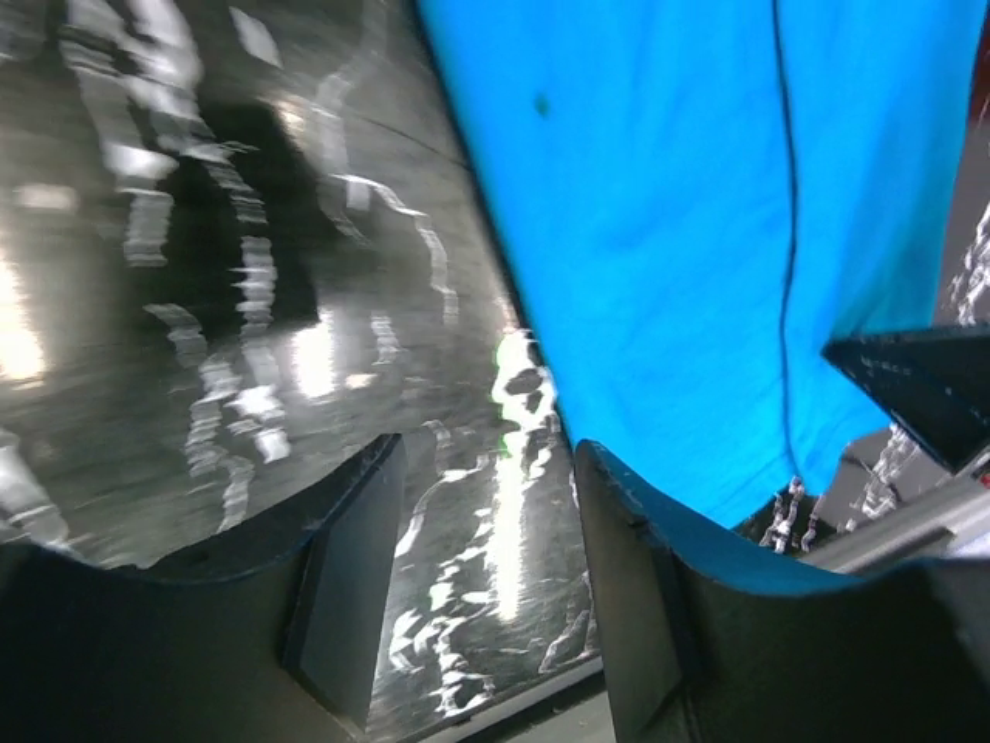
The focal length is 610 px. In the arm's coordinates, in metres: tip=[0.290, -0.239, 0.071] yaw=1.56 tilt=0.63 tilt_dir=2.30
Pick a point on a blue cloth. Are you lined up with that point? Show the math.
Blue cloth: pixel (627, 127)
Where the gripper would land, going straight down: (404, 363)
Offset right in the image: about 0.073 m
Offset up in the image: about 0.071 m
Image right, in the arm's axes = (cos(yaw), sin(yaw)) = (cos(1.56), sin(1.56)) = (0.011, 1.000)
Image up, in the arm's axes = (-sin(yaw), cos(yaw)) = (-1.000, 0.011)
Move = offset right * image right + offset up * image up = 0.073 * (0.011, 1.000) + 0.071 * (-1.000, 0.011) = (-0.070, 0.074) m
Target = tip + move = (0.290, -0.239) + (-0.070, 0.074) = (0.220, -0.165) m
Distance to move = sqrt((-0.070)^2 + 0.074^2) = 0.102 m
Lined up (within 0.02 m)? 0.102 >= 0.02, so no
